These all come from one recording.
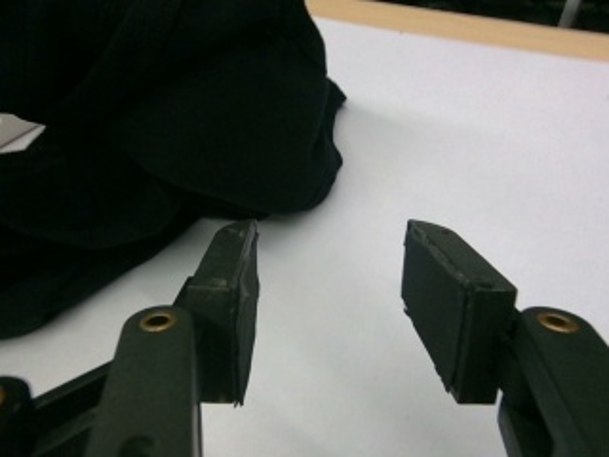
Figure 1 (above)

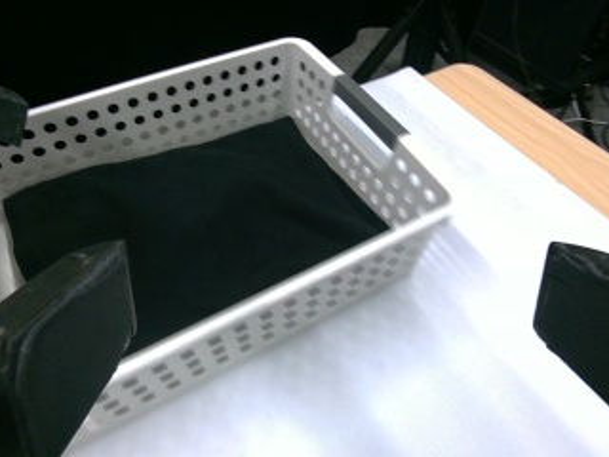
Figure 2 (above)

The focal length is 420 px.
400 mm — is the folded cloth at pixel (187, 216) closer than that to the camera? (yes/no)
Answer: yes
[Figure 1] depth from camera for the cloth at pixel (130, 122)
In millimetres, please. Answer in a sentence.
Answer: The cloth at pixel (130, 122) has a depth from the camera of 176 mm.
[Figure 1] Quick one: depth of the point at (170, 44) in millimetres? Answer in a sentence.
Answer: The range from the camera to the point at (170, 44) is 159 mm.
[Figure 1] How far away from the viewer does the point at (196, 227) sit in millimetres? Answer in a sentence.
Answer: The point at (196, 227) is at a depth of 241 mm.
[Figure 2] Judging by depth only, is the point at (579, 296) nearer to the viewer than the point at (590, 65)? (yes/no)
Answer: yes
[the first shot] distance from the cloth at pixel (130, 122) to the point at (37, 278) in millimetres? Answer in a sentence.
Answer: The cloth at pixel (130, 122) and the point at (37, 278) are 98 mm apart.
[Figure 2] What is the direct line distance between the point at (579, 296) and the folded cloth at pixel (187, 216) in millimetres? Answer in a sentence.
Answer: The distance separating the point at (579, 296) and the folded cloth at pixel (187, 216) is roughly 262 mm.
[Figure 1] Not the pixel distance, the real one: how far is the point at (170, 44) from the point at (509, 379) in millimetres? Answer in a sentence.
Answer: The 3D distance between the point at (170, 44) and the point at (509, 379) comes to 158 mm.
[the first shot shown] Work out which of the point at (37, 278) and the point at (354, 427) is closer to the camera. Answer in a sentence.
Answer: Between the point at (354, 427) and the point at (37, 278), the nearer to the camera turns out to be the point at (354, 427).
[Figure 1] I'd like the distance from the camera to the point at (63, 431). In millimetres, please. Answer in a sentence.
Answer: The depth of the point at (63, 431) is 62 mm.
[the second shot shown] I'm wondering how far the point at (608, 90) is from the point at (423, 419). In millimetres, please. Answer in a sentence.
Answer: The vector from the point at (423, 419) to the point at (608, 90) has a length of 1725 mm.
